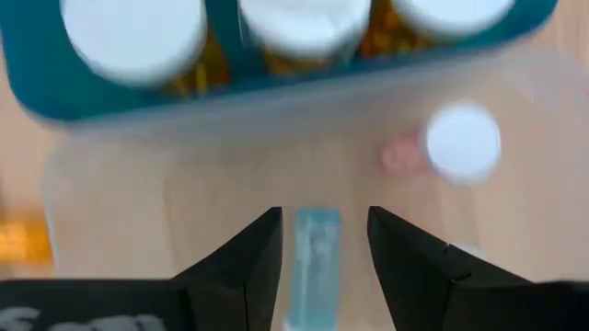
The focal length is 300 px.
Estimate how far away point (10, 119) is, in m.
0.163
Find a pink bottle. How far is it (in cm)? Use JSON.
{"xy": [461, 142], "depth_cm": 10.2}
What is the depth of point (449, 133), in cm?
10.2
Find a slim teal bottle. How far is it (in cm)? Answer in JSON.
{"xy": [317, 257], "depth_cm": 16.3}
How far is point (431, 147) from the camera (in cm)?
10.2
